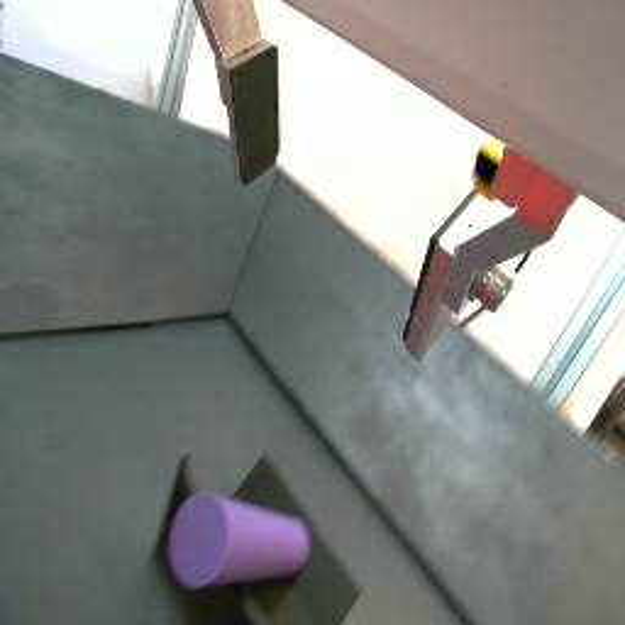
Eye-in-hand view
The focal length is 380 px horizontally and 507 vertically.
- Need depth of the spot at pixel (84,91) from the camera. Measure in m. Tell me briefly.
- The depth is 0.422m.
- What depth does the camera see the spot at pixel (267,189) at in m? Tell me briefly.
- I'd say 0.643m.
- Give me the direct distance from the spot at pixel (552,418) to the spot at pixel (267,189). Measure in m. Tell me briefly.
- About 0.475m apart.
- For this image, determine the depth of the spot at pixel (257,333). Measure in m. Tell me briefly.
- The depth is 0.536m.
